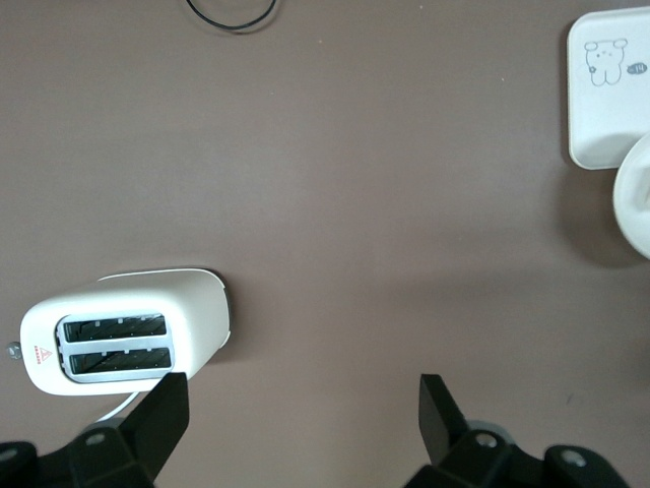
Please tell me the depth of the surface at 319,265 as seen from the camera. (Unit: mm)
about 623 mm
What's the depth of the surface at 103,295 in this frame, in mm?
about 493 mm
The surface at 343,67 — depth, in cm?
about 59.0 cm
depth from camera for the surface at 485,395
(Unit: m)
about 0.636 m
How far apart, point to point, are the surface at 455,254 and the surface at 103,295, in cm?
about 50.0 cm
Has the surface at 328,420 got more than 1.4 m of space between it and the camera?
no
